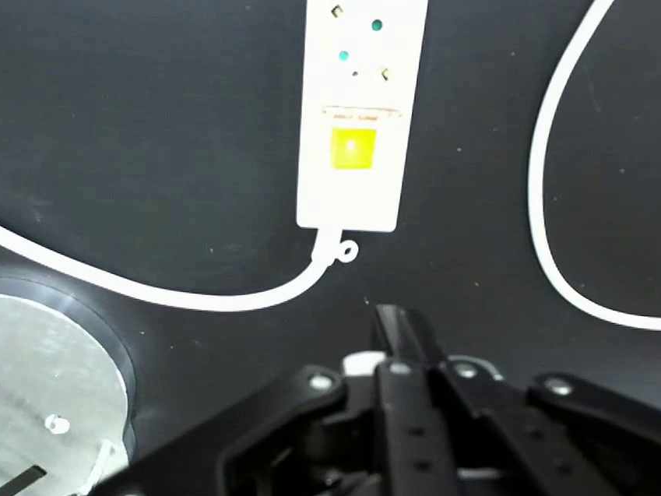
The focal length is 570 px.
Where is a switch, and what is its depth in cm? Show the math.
Location: (352, 141)
Edges: (331, 148), (373, 149)
Apparent size = √((373 − 331)² + (149 − 148)²) = 42 px
True size ≈ 2.0 cm
Depth = focal length × true size ÷ apparent size = 570 × 2.0 ÷ 42 = 27.1 cm
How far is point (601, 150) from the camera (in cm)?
29.7
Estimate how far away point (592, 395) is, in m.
0.12
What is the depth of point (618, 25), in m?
0.27
